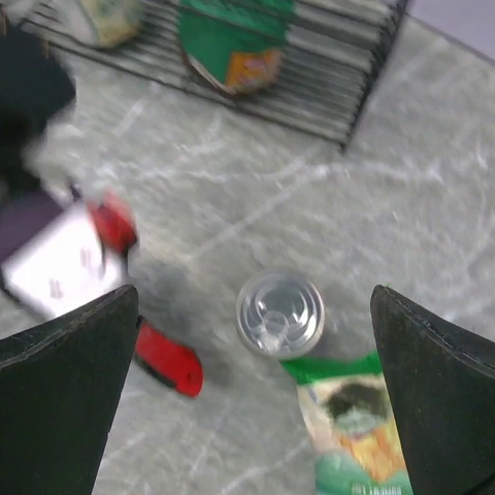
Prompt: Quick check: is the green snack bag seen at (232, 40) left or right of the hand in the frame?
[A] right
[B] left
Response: [B] left

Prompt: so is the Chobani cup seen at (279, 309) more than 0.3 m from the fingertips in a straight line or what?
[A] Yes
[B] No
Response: [B] No

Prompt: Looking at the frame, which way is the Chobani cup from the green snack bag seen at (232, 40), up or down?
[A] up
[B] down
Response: [B] down

